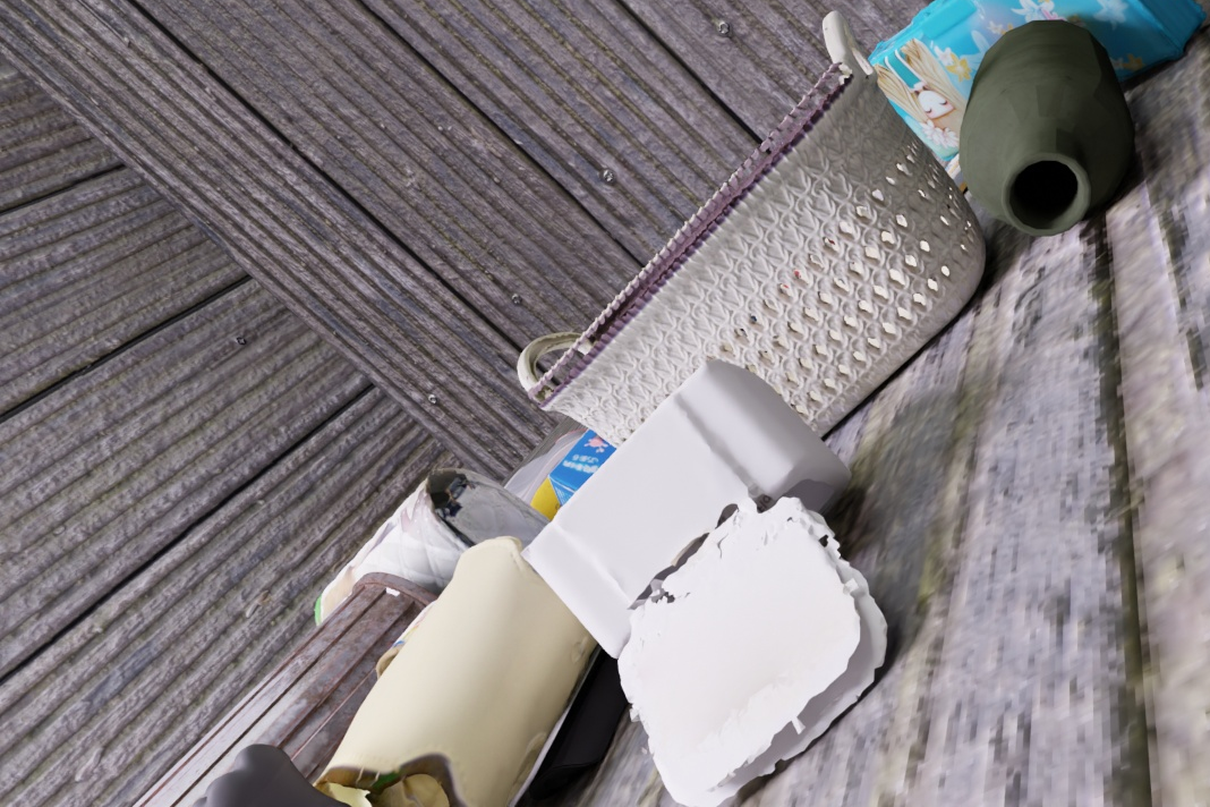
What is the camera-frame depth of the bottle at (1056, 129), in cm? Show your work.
Opposite edges: (1045, 20), (1045, 236)
True size across the view ≈ 9.6 cm
Size in pixels = 236 − 20 = 216 px
Focal length ≈ 1040 px
Depth = focal length × true size / size in pixels = 1040 × 9.6 / 216 = 46.2 cm
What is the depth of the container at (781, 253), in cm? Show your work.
Opposite edges: (864, 55), (545, 409)
True size across the view ≈ 25.6 cm
Size in pixels = √((864 − 545)² + (409 − 55)²) = 477 px
Depth = focal length × true size / size in pixels = 1040 × 25.6 / 477 = 55.8 cm
